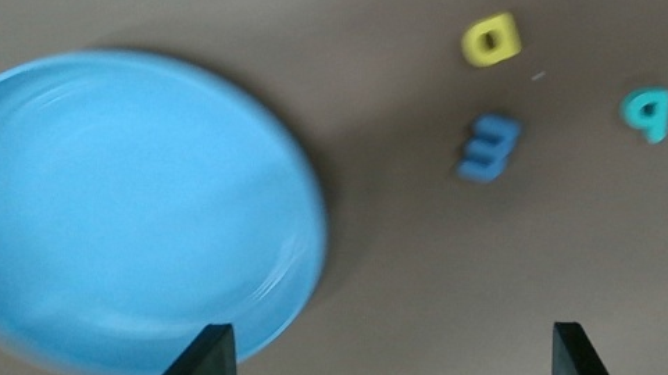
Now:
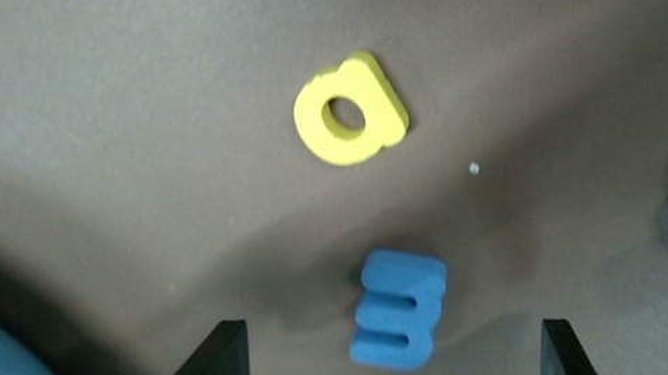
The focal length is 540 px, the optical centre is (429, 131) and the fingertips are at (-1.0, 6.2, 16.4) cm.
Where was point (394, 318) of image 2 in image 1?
[485, 150]
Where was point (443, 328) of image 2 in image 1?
[511, 156]
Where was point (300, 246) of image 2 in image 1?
[444, 108]
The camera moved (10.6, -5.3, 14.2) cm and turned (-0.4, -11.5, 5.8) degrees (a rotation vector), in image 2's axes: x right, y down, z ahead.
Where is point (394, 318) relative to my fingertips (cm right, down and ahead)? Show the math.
In image 1: (485, 150)
Lens distortion: small
Without the rotation = (485, 150) rotated by (0.4, 11.5, -5.8) degrees = (600, 135)
Shift in x = 600 − 394 = 206 px
Pixels from centre = 600 − 429 = 171 px
Depth = (focal length × move right − pixels from centre × move ahead) / shift = (540 × 10.6 − 171 × 14.2) / 206 = (5724 − 2428.2) / 206 = 3295.8 / 206 = 16.0 cm
Right of the camera = (x − centre x) × depth / focal length = (394 − 429) × 16.0 / 540 = -1.0 cm
Down from the camera = (y − centre y) × depth / focal length = (318 − 131) × 16.0 / 540 = 5.5 cm
Offset = (right, down, depth) − fingertips = (-1.0, 5.5, 16.0) − (-1.0, 6.2, 16.4) = (0.0, -0.7, -0.4) cm
Is that point where the fingertips would close? yes
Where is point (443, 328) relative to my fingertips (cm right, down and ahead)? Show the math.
In image 1: (511, 156)
Lens distortion: small
Without the rotation = (511, 156) rotated by (0.4, 11.5, -5.8) degrees = (629, 139)
Shift in y = 139 − 328 = -189 px
Pixels from centre = 139 − 131 = 8 px
Depth = (focal length × move down − pixels from centre × move ahead) / shift = (540 × (-5.3) − 8 × 14.2) / (-189) = (-2862 − 113.6) / (-189) = -2975.6 / (-189) = 15.7 cm
Right of the camera = (x − centre x) × depth / focal length = (443 − 429) × 15.7 / 540 = 0.4 cm
Down from the camera = (y − centre y) × depth / focal length = (328 − 131) × 15.7 / 540 = 5.7 cm
Offset = (right, down, depth) − fingertips = (0.4, 5.7, 15.7) − (-1.0, 6.2, 16.4) = (1.4, -0.5, -0.7) cm
Is that point where the fingertips would close? yes
